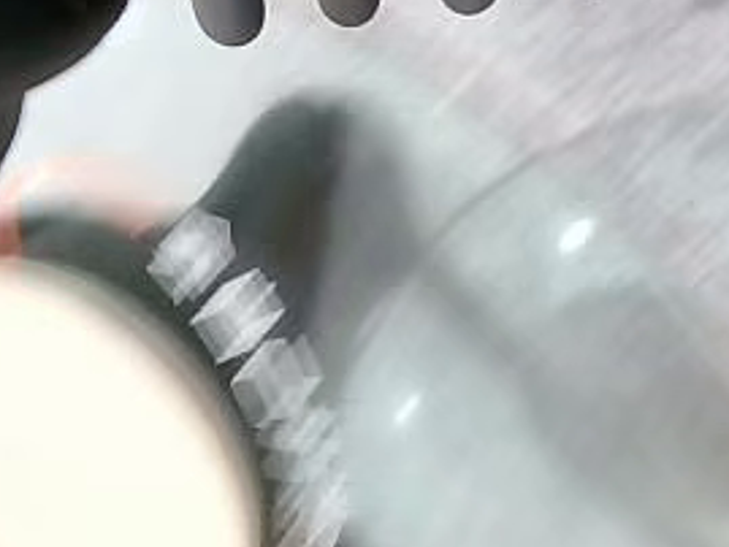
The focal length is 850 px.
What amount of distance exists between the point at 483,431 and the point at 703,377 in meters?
0.20

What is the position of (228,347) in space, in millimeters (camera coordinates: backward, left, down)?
(-343, 53, 29)

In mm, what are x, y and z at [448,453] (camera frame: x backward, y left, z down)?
(-816, -80, 168)

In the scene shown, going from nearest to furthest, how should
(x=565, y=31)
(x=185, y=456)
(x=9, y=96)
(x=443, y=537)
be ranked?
(x=9, y=96), (x=185, y=456), (x=565, y=31), (x=443, y=537)

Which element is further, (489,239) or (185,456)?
(489,239)

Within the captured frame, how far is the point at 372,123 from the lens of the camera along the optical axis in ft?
2.35

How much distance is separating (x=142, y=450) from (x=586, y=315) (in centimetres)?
42.9

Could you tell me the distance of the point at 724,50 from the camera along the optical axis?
0.57 meters

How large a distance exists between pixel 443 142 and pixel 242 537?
1.347 ft

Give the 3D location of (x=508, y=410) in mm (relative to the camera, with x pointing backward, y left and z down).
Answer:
(-765, -127, 120)

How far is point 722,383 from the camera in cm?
66.9

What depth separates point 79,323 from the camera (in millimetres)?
354

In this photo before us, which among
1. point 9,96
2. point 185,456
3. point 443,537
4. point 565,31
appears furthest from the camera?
point 443,537

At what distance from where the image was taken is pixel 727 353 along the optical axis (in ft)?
2.16

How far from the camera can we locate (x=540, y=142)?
2.153ft

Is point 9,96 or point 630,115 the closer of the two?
point 9,96

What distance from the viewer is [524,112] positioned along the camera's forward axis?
65.3cm

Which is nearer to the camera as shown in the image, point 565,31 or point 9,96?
point 9,96

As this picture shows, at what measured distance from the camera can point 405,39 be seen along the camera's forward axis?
673mm

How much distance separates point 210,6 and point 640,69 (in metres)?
0.52

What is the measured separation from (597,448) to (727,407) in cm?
11.6

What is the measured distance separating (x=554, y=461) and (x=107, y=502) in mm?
466

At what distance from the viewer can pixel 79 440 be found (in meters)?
0.39
